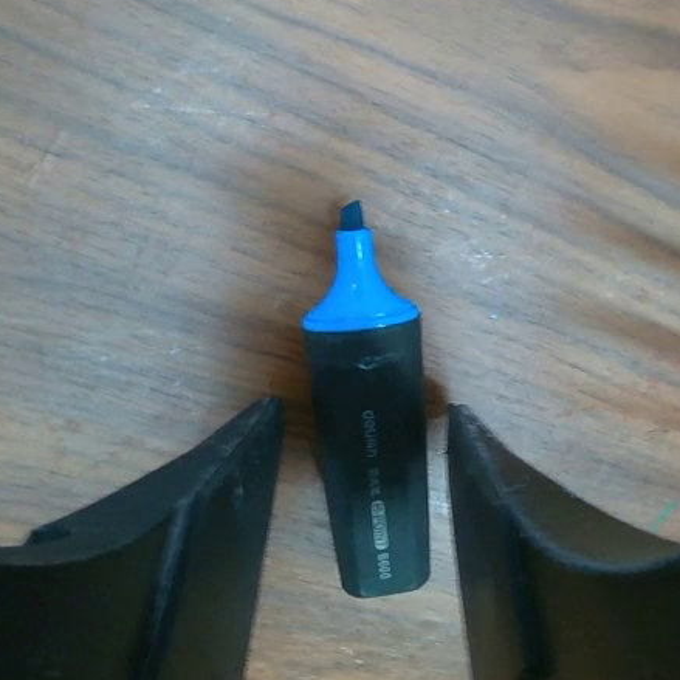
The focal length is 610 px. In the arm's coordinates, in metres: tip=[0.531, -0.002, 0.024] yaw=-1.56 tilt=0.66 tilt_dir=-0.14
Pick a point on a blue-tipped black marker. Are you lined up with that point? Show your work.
Blue-tipped black marker: pixel (363, 330)
Going straight down, the gripper lands at: (362, 416)
Offset right in the image ≈ -0.001 m
Offset up in the image ≈ 0.024 m
Image right, in the arm's axes = (cos(yaw), sin(yaw)) = (cos(-1.56), sin(-1.56)) = (0.011, -1.000)
Image up, in the arm's axes = (-sin(yaw), cos(yaw)) = (1.000, 0.011)
Move = offset right * image right + offset up * image up = -0.001 * (0.011, -1.000) + 0.024 * (1.000, 0.011) = (0.024, 0.001) m
Target = tip + move = (0.531, -0.002) + (0.024, 0.001) = (0.555, -0.001) m
Length of the move = sqrt(0.024^2 + 0.001^2) = 0.024 m
Lined up (within 0.02 m)? 0.024 >= 0.02, so no
